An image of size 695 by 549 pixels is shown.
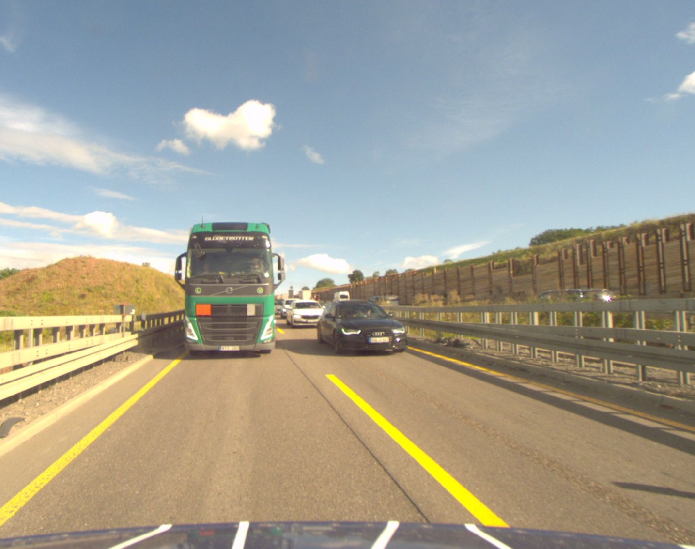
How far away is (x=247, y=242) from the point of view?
11.3 m

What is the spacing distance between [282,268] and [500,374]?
5.76 meters

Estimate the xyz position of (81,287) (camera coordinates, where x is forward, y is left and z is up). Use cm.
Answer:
(6582, 4463, -189)

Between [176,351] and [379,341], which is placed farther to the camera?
[176,351]

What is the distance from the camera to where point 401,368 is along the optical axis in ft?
34.6

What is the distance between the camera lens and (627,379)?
8.95 metres

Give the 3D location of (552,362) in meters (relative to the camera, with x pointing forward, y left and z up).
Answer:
(10.62, -4.15, -1.92)

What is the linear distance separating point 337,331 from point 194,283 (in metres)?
4.07

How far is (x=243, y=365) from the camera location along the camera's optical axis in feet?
35.1

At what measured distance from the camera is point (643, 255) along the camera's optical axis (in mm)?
29544

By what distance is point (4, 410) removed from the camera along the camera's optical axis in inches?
177

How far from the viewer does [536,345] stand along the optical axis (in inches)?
406

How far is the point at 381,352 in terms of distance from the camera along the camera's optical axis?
13.4 meters

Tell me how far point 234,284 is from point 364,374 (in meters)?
3.94

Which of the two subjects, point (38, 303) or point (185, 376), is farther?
point (38, 303)

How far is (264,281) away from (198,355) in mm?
2738

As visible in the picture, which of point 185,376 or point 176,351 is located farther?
point 176,351

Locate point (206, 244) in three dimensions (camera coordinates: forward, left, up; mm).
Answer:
(11122, 3767, 810)

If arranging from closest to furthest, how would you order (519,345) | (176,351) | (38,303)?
(519,345)
(176,351)
(38,303)

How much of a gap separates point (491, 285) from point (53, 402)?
4166 cm

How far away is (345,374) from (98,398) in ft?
16.7

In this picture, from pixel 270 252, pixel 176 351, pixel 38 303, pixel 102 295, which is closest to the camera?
pixel 270 252

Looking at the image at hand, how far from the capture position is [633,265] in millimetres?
29963
